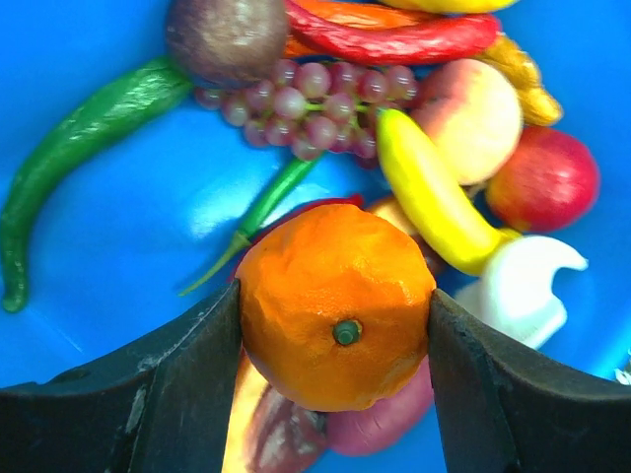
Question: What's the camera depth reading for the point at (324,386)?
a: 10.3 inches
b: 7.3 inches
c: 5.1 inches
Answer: c

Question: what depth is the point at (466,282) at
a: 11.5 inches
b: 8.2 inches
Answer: a

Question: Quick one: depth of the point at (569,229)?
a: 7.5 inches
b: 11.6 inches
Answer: b

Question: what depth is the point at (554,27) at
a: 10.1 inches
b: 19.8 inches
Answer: a

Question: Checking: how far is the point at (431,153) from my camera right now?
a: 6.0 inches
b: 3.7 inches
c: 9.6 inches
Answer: c

